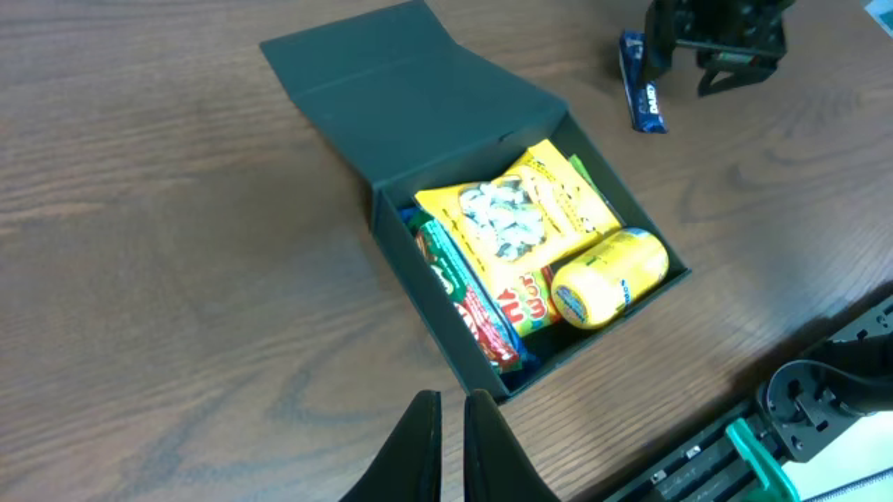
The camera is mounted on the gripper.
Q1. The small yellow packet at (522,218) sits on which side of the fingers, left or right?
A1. right

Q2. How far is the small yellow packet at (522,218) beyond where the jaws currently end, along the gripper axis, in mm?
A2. about 298 millimetres

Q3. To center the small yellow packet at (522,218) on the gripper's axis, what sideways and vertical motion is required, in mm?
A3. right by 63 millimetres, down by 76 millimetres

